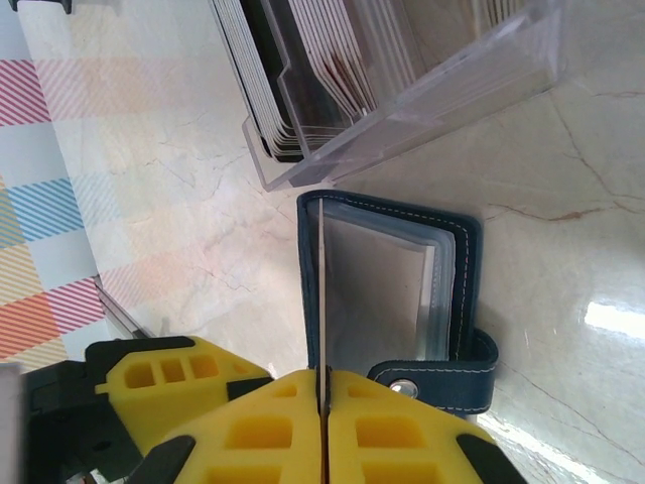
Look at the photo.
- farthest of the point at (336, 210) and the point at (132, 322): the point at (132, 322)
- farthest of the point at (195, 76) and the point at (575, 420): the point at (195, 76)
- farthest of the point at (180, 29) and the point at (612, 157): the point at (180, 29)
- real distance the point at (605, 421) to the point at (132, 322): 57.7 cm
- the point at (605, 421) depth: 11.8 cm
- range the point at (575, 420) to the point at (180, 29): 26.3 cm
